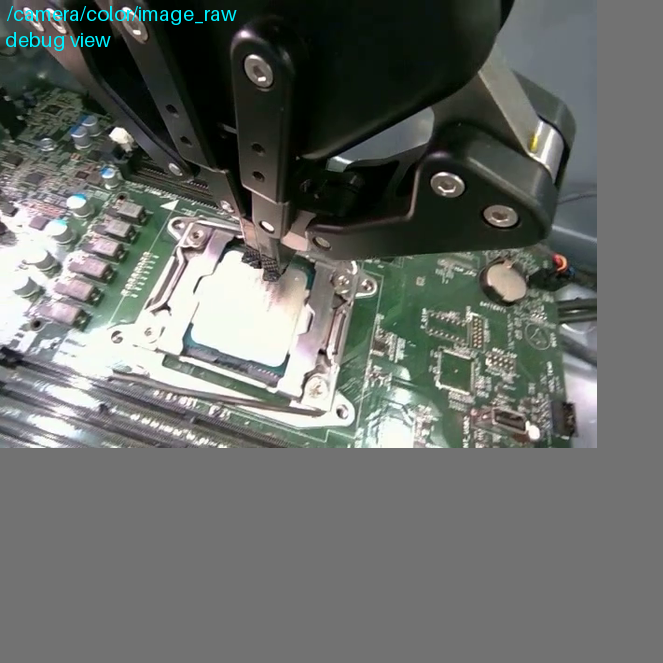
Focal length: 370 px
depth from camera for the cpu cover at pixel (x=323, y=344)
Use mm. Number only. 151
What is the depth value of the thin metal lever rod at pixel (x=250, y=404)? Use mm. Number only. 140
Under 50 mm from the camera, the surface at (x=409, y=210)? No.
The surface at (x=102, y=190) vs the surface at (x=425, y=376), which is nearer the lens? surface at (x=425, y=376)
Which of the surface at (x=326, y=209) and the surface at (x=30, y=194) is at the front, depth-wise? surface at (x=326, y=209)
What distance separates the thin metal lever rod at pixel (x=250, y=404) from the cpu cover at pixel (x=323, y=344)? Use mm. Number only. 36
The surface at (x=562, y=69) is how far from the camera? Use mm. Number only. 135
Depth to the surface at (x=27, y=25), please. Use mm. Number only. 82
